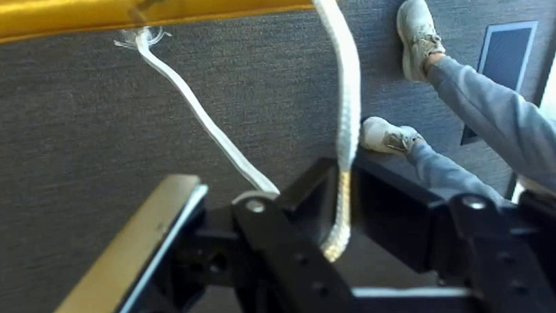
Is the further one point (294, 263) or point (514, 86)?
point (514, 86)

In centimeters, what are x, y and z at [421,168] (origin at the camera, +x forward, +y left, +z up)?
(152.8, -42.9, -3.5)

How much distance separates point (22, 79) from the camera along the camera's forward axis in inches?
43.52

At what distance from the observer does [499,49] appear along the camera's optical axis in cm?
176.9

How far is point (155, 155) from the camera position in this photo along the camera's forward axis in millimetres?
1341

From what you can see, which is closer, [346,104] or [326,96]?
[346,104]

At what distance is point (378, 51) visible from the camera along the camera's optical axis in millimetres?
1536

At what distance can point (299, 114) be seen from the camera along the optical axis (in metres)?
1.486

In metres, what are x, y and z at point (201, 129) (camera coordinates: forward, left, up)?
(1.367, 0.212, 0.076)

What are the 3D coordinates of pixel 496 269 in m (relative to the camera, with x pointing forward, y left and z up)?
(0.096, -0.041, -0.021)

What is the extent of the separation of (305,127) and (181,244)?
1.410 metres

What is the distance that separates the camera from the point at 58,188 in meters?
1.261

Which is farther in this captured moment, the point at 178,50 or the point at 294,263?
the point at 178,50

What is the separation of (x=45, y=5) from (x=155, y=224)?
1.037ft

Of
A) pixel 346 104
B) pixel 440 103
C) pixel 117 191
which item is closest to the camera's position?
pixel 346 104

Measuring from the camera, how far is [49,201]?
1264 mm

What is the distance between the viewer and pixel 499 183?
6.955ft

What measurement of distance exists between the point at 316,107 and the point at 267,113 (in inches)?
6.44

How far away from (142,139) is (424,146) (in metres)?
0.856

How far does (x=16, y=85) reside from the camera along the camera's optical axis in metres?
1.105

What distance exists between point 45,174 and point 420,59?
3.581 feet

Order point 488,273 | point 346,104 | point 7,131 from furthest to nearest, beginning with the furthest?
1. point 7,131
2. point 346,104
3. point 488,273

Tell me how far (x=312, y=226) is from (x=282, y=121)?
4.372 feet
